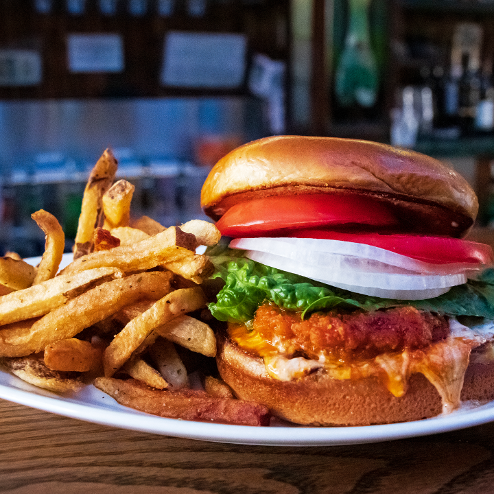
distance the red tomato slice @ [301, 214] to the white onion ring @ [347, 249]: 25 mm
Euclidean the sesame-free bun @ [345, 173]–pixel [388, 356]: 76 mm
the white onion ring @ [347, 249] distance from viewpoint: 335 mm
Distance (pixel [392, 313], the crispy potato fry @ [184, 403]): 88 mm
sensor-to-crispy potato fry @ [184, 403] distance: 325 mm
